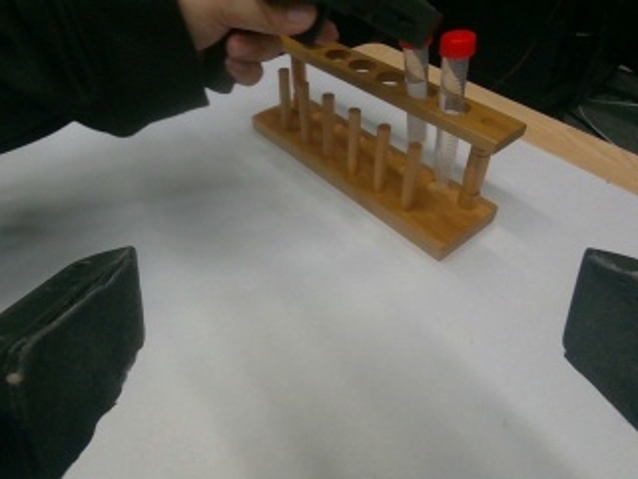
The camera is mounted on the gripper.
Tell me the distance between the camera and pixel 391,176. Don't use digits.
Three hundred sixty-one millimetres
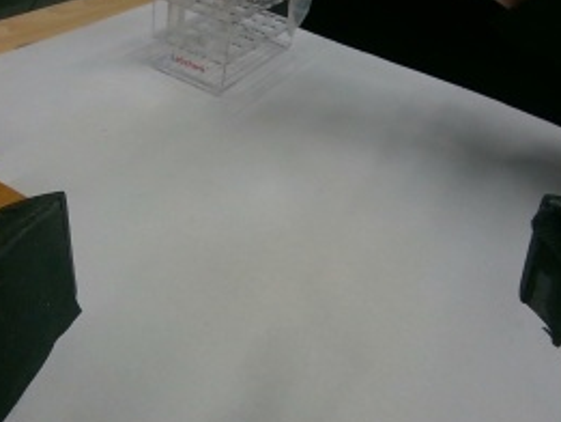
Tell me the distance between the camera and pixel 308,123. Don't use digits.
Four hundred twenty-two millimetres
